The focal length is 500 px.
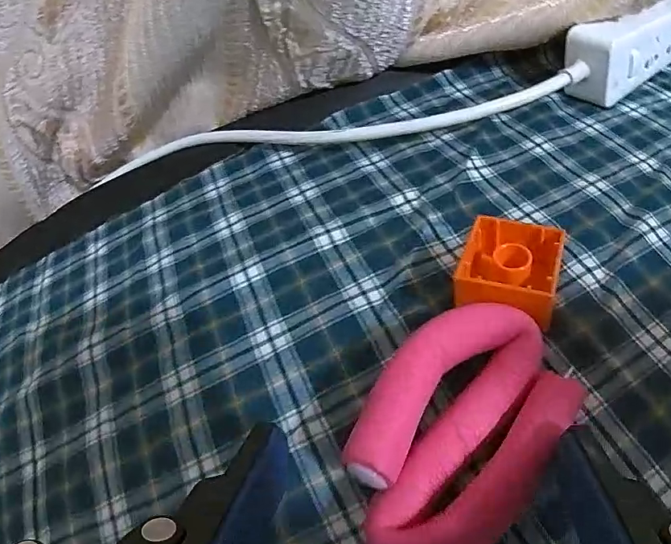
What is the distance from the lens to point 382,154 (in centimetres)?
24.7

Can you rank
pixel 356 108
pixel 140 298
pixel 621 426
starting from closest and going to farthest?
pixel 621 426
pixel 140 298
pixel 356 108

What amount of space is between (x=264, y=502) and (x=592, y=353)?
4.35 inches

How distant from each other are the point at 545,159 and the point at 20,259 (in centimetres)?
30.8

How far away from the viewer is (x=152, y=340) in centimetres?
19.3

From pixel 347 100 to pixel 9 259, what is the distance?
0.239 m

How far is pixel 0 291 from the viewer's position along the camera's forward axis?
0.254 metres

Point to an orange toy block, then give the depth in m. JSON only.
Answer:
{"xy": [511, 271], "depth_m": 0.147}

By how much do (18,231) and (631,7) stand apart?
0.403 m

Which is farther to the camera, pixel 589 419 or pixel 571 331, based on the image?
pixel 571 331

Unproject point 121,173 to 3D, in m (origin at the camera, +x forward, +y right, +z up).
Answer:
(0.295, -0.139, 0.063)

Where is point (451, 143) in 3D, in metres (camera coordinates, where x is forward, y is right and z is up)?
(0.240, 0.057, 0.066)

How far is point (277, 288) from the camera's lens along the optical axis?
0.644ft

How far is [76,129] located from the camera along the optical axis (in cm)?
26.0

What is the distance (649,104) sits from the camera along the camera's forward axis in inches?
9.32

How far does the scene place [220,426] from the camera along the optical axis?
6.20 inches

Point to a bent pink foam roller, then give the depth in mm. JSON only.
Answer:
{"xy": [458, 439], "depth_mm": 118}

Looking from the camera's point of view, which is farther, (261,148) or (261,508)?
(261,148)

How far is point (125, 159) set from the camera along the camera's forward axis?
0.293 meters
